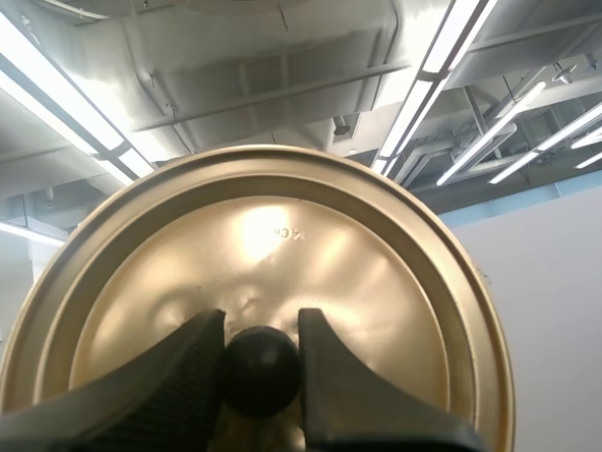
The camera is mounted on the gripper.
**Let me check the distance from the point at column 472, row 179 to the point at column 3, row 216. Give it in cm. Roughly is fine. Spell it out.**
Five hundred thirty-six centimetres.

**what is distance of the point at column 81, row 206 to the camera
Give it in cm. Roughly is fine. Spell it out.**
Three hundred sixty-four centimetres.

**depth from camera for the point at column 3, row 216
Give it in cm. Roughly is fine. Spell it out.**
Three hundred thirty-six centimetres.

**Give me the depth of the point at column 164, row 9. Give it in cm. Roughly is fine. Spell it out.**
One hundred ninety-five centimetres.

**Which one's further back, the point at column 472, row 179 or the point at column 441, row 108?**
The point at column 472, row 179.

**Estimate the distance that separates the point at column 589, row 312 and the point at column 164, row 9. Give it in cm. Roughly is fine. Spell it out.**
Two hundred thirteen centimetres.

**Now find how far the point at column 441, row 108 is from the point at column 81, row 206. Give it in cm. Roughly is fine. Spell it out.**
Three hundred ninety-seven centimetres.

